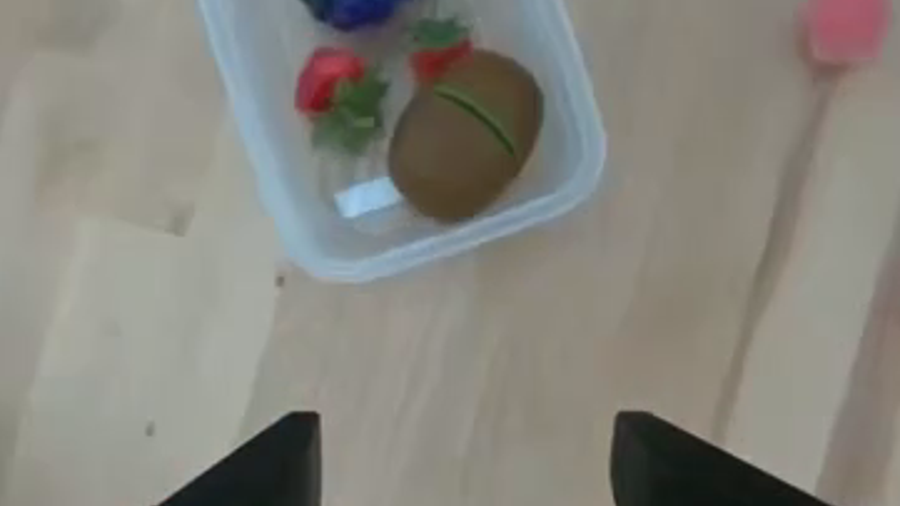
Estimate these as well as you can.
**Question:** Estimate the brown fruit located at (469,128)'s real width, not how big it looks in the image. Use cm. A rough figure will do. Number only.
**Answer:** 6

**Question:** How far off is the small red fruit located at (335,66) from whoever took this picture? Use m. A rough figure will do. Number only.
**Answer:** 0.31

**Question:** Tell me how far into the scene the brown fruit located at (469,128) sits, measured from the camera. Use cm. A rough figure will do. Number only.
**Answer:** 29

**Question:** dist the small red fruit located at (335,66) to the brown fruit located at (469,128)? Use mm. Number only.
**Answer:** 63

